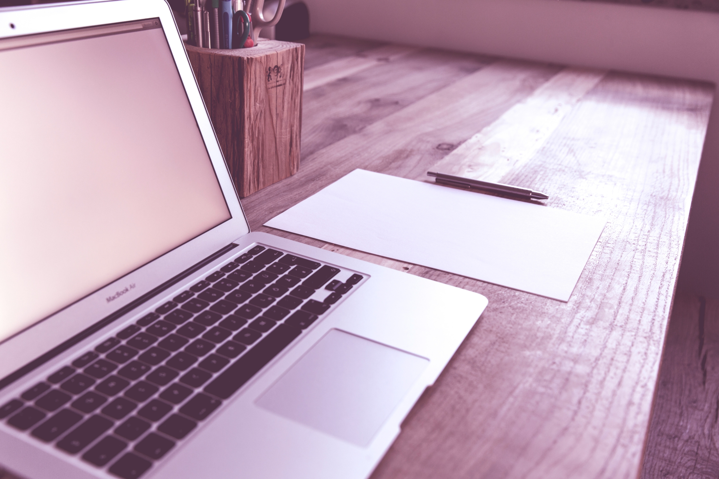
How far from the camera would you say the black keyboard key located at (x=251, y=361) is?
It's 55.3 cm away.

Compared with the white paper sheet located at (x=451, y=230), is the surface at (x=62, y=305) closer to the camera?
yes

How far into the scene is the black pen located at (x=486, y=186), counting from the camera?
The camera is 82.9 cm from the black pen located at (x=486, y=186).

Work out which of the surface at (x=315, y=360) and the wooden block container located at (x=254, y=108) is closer to the camera.
The closer one is the surface at (x=315, y=360).

Depth of the surface at (x=328, y=239) from the viewer?
It's about 71.5 cm away.

